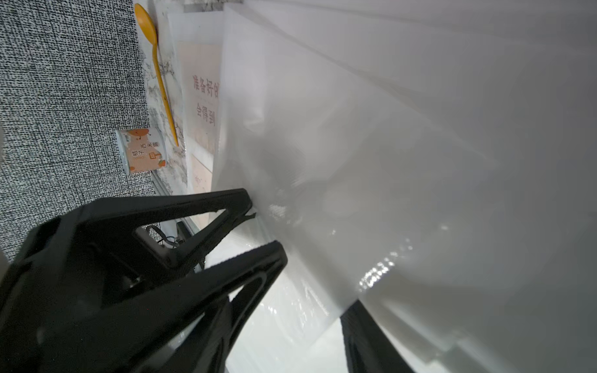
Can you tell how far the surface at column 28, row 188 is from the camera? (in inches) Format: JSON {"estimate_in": 15.8}
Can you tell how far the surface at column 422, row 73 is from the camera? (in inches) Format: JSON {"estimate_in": 2.7}
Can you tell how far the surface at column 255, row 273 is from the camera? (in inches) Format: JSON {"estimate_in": 3.9}
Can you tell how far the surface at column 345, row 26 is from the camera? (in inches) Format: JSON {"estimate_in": 3.1}
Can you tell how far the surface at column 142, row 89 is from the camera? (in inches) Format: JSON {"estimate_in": 18.0}
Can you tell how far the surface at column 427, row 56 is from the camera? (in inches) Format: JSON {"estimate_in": 2.6}
